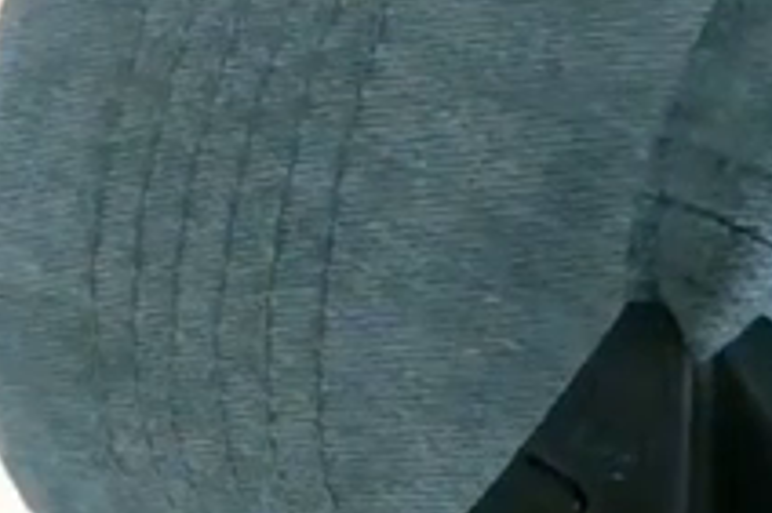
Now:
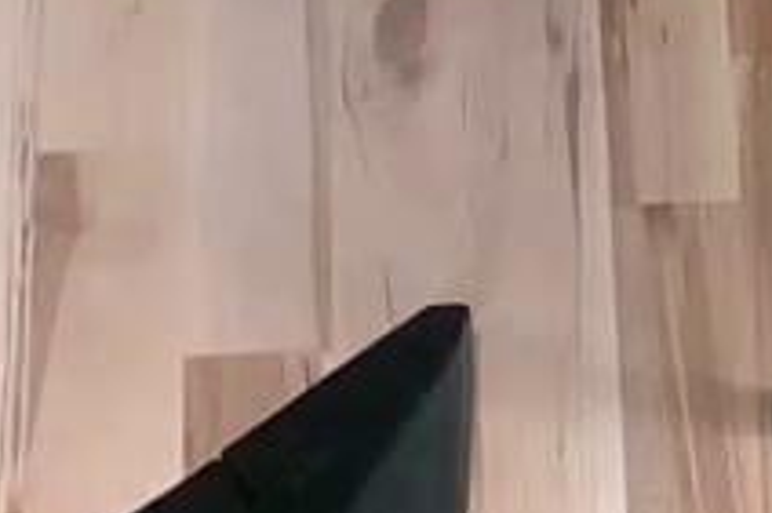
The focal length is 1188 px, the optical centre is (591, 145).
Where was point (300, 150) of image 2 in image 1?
out of view
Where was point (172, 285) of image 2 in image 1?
out of view
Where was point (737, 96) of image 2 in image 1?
out of view
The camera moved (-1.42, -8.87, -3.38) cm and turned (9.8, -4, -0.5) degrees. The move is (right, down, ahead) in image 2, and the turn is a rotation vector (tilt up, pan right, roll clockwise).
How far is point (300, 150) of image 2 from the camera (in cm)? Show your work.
Same point in image 1: out of view, so can't triangulate
Estimated depth ≈ 37.1 cm
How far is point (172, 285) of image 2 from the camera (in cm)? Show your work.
Same point in image 1: out of view, so can't triangulate
Estimated depth ≈ 35.7 cm
